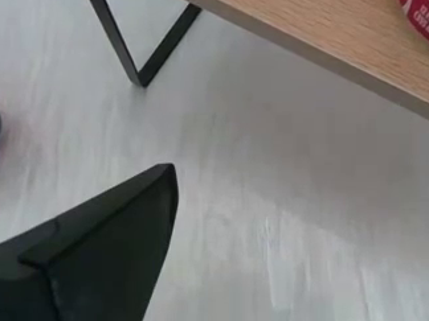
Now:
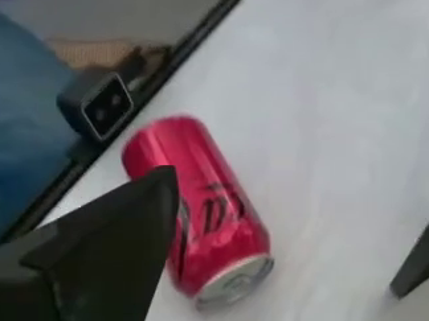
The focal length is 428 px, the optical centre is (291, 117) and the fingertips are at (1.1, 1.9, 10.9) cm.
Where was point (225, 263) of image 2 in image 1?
out of view
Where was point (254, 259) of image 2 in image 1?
out of view
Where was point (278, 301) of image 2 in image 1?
[33, 143]
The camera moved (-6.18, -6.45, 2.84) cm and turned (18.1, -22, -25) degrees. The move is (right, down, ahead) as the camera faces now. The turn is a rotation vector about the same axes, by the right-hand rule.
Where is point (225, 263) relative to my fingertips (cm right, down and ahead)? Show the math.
Match in image 1: out of view, so can't triangulate
Depth by eye ≈ 24.5 cm
Right of the camera = (x − centre x) × depth ÷ focal length = (225 − 291) × 24.5 ÷ 428 = -3.8 cm
Down from the camera = (y − centre y) × depth ÷ focal length = (263 − 117) × 24.5 ÷ 428 = 8.4 cm
From the fingertips = (right, down, depth) − fingertips = (-3.8, 8.4, 24.5) − (1.1, 1.9, 10.9) = (-4.9, 6.5, 13.6) cm
Between the fingers? no
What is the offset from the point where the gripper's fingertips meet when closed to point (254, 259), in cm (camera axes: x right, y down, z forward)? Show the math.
Match in image 1: out of view, so can't triangulate
Depth by eye ≈ 25.6 cm
Right of the camera = (x − centre x) × depth ÷ focal length = (254 − 291) × 25.6 ÷ 428 = -2.2 cm
Down from the camera = (y − centre y) × depth ÷ focal length = (259 − 117) × 25.6 ÷ 428 = 8.5 cm
From the fingertips = (right, down, depth) − fingertips = (-2.2, 8.5, 25.6) − (1.1, 1.9, 10.9) = (-3.3, 6.6, 14.7) cm
Between the fingers? no
